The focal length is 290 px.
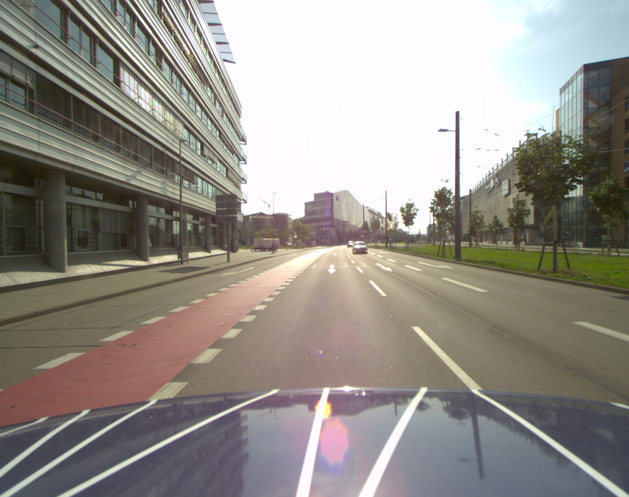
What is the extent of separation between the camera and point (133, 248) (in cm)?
1762

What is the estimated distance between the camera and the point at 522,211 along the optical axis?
31.1 metres

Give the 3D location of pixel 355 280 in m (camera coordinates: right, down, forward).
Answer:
(1.74, 1.31, 11.89)

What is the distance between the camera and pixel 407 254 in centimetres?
2783

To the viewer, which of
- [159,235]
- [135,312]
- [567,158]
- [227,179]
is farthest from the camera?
[227,179]

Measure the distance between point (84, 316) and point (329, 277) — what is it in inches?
342

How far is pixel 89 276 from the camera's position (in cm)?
1277

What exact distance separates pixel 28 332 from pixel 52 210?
714 centimetres

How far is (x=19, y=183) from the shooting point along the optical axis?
10.8 meters

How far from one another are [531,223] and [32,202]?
63447mm

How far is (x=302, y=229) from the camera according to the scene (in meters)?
67.6

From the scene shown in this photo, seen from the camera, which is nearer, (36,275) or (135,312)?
(135,312)

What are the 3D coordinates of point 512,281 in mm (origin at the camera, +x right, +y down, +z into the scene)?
(7104, 1171, 9988)

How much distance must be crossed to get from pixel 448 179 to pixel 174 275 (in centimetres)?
1975

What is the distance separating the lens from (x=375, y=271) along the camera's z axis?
15.0 meters

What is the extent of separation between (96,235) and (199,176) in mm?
11857

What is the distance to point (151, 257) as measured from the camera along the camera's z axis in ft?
59.1

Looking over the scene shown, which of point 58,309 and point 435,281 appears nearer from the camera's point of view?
point 58,309

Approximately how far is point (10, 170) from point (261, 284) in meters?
9.53

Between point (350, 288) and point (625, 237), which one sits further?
point (625, 237)

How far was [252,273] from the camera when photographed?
16.5 m

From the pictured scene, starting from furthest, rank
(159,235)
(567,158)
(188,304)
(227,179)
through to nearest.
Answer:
1. (227,179)
2. (159,235)
3. (567,158)
4. (188,304)

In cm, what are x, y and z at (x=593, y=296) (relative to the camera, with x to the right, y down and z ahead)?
(727, 125, 718)
